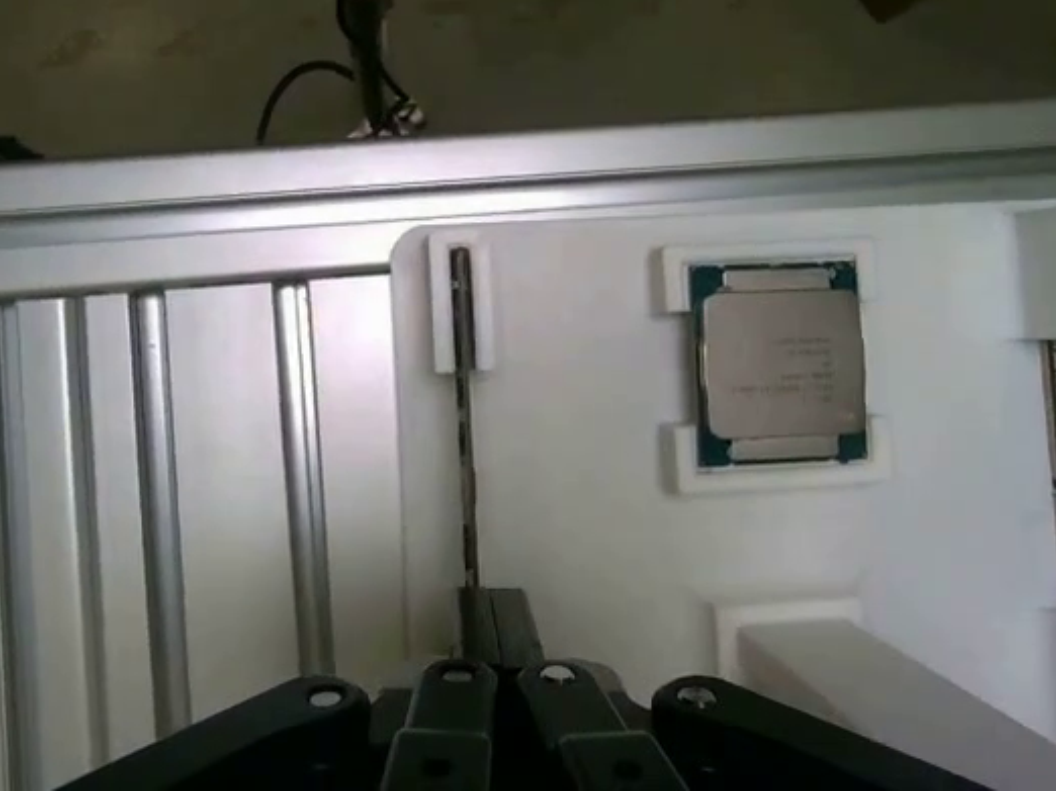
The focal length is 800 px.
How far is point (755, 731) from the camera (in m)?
0.092
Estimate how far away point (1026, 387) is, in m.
0.218
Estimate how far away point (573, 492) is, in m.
0.211
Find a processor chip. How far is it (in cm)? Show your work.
Location: (777, 326)
Edge pixels: (775, 266), (784, 460)
Size in pixels = √((784 − 775)² + (460 − 266)²) = 194 px
Actual size ≈ 5.0 cm
Distance = focal length × actual size / size in pixels = 800 × 5.0 / 194 = 20.6 cm
